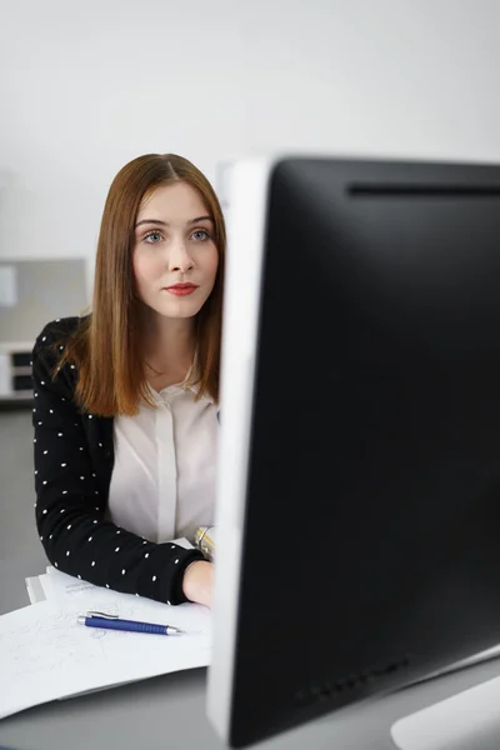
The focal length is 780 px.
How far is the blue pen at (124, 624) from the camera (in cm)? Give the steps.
Edge pixels: (78, 619), (182, 631)
True size across the view ~ 11.2 cm
Size in the image = sqrt((182 - 78)**2 + (631 - 619)**2) = 105 px
Distance = focal length * true size / size in the image = 780 * 11.2 / 105 = 83.2 cm
